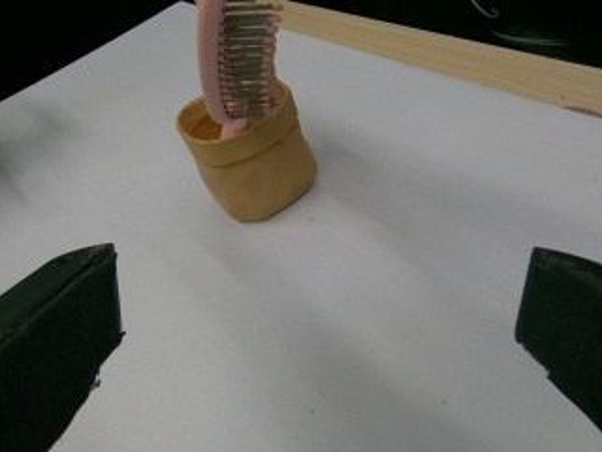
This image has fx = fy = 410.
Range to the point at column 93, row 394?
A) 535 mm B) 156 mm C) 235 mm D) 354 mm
C
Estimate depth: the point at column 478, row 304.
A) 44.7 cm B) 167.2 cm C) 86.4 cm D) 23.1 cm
D
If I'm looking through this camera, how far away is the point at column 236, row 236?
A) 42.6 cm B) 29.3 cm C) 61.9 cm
B
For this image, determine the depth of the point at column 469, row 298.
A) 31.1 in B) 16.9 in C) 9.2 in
C
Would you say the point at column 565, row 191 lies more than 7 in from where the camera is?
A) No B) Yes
B
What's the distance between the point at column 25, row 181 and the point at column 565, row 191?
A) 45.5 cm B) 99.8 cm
A
